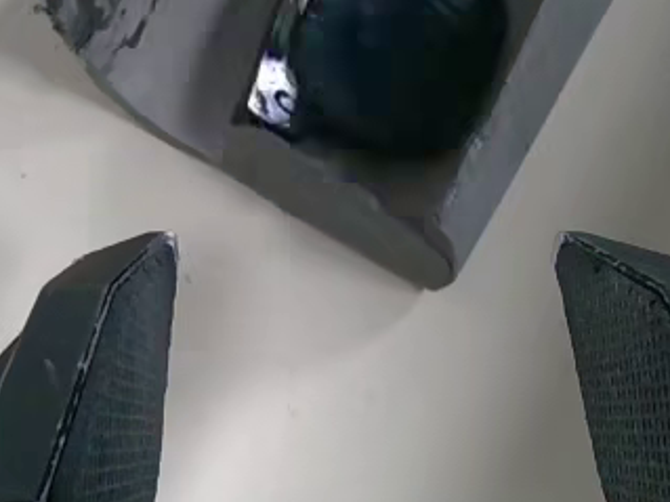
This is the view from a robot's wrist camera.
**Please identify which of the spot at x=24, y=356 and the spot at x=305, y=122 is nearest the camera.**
the spot at x=24, y=356

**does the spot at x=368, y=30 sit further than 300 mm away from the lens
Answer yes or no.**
no

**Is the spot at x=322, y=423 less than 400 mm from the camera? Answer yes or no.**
yes

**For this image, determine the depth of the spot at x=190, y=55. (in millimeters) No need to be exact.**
179 mm

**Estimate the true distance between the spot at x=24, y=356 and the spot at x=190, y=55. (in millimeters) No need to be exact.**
122 mm

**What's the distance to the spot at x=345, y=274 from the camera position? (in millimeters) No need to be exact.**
181 mm

